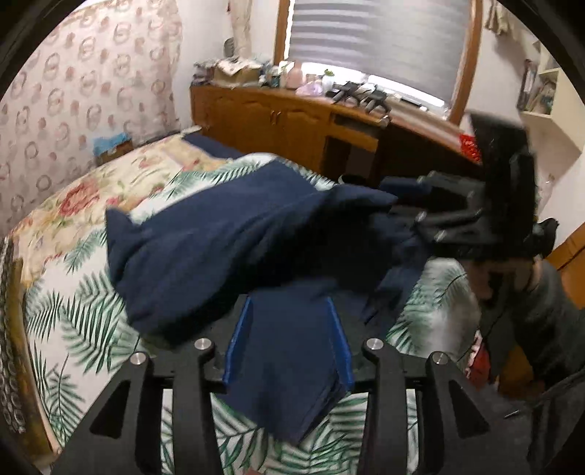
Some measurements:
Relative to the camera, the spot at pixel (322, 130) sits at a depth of 117.7 cm.
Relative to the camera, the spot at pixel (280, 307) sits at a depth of 20.9 cm.
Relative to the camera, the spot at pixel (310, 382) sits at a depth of 16.2 cm.
